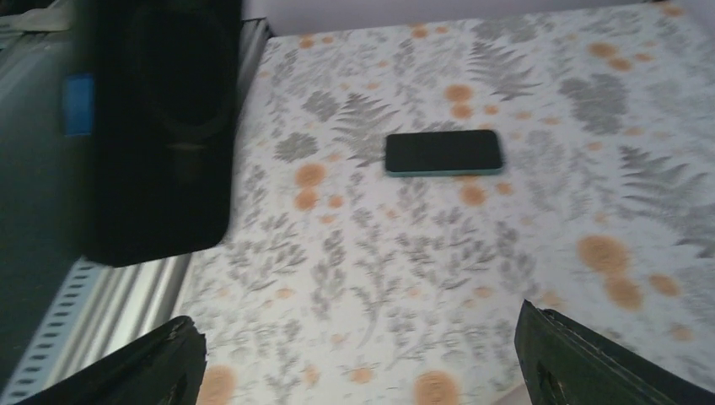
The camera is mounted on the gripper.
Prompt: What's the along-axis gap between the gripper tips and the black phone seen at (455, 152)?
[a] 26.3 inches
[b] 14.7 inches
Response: [b]

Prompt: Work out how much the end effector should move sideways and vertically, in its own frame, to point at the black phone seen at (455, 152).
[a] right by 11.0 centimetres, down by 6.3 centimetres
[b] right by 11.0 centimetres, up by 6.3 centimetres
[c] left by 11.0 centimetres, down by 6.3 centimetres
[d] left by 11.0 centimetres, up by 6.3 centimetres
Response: [a]

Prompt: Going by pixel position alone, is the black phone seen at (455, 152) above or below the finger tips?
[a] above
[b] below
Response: [a]

